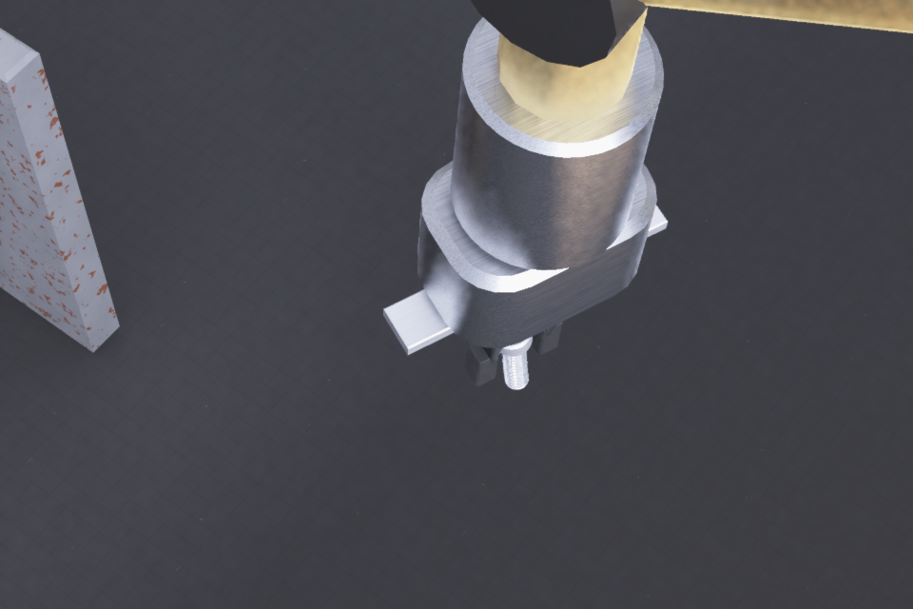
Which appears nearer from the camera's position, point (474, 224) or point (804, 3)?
point (804, 3)

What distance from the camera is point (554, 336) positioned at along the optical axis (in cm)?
79.4

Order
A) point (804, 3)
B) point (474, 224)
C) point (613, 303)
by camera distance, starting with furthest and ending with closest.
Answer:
1. point (613, 303)
2. point (474, 224)
3. point (804, 3)

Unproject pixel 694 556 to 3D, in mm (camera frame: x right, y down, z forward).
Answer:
(203, 214, 1735)

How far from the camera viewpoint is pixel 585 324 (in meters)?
1.859

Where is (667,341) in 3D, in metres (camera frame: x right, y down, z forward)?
(0.191, 0.033, 1.849)

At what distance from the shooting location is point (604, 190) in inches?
24.87

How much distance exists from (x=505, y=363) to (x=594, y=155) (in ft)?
0.683

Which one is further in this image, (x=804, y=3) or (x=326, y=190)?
(x=326, y=190)

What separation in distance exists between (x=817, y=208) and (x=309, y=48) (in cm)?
52.7

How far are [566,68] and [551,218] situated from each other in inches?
2.74

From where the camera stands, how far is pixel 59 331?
1863 millimetres

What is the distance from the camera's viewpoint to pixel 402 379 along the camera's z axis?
72.11 inches

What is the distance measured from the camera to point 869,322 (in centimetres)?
185.7

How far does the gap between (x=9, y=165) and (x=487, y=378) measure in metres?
0.932

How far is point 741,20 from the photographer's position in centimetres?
204.7

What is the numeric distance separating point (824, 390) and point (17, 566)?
72.2cm

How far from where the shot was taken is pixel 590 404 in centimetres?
181.5

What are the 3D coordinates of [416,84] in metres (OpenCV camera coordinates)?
(-0.040, -0.217, 2.010)

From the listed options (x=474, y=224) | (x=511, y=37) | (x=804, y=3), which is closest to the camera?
(x=804, y=3)

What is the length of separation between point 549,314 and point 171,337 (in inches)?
46.78

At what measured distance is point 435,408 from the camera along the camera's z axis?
1815 millimetres
